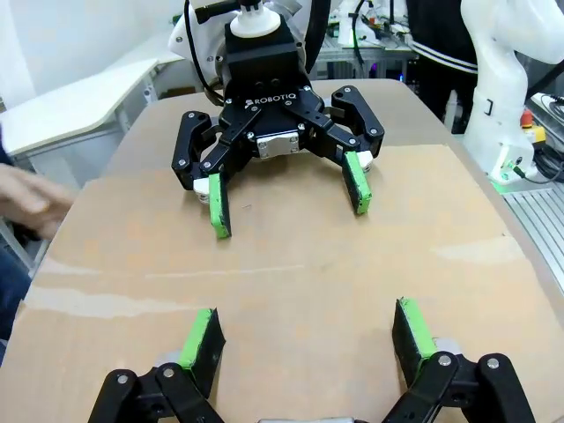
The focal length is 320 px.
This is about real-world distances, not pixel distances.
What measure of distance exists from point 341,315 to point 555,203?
0.69 meters

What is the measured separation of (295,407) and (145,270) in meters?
0.12

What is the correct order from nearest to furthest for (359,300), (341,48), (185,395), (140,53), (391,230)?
(185,395), (359,300), (391,230), (341,48), (140,53)

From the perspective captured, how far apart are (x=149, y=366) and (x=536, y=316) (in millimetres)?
207

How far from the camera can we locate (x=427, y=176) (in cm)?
23.6

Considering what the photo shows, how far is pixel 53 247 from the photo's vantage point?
0.707ft

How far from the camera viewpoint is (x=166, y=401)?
3.57 inches

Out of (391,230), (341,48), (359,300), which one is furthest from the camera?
(341,48)

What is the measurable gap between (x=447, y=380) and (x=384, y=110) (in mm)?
539

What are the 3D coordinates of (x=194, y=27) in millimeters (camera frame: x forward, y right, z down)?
(226, -72, -156)

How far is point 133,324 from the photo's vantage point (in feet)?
0.53

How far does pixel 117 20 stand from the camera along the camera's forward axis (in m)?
1.89

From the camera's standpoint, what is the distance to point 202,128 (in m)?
0.23

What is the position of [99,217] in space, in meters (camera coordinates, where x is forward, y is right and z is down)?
(0.237, -0.153, 0.001)

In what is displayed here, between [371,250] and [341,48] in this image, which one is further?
[341,48]

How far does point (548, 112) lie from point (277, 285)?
953 mm

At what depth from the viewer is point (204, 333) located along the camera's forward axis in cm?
11.9

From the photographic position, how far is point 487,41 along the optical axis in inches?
18.01

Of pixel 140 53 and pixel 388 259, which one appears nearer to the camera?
pixel 388 259

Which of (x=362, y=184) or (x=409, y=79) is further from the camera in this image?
(x=409, y=79)

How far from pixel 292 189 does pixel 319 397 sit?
6.01 inches

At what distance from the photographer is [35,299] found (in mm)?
175

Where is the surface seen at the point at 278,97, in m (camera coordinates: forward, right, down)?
(0.240, -0.003, -0.094)
